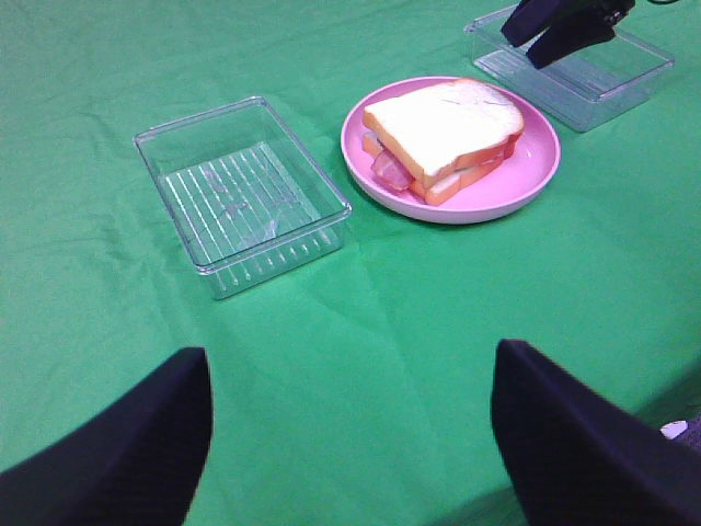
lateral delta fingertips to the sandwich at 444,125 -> Right by 98 millimetres
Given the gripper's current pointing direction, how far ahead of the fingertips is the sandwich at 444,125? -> 421 millimetres
